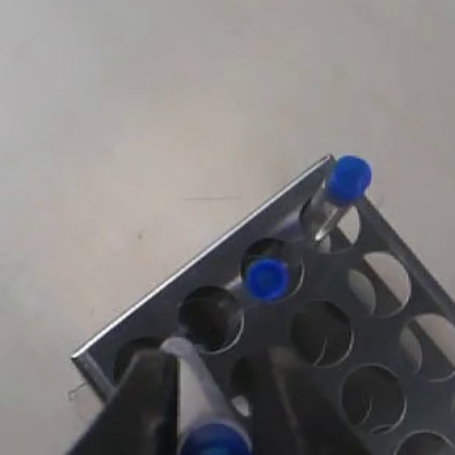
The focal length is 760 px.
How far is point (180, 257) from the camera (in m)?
0.33
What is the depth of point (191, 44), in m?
0.35
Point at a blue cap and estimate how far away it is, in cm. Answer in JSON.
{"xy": [350, 179], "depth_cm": 22.1}
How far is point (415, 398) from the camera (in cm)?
24.4
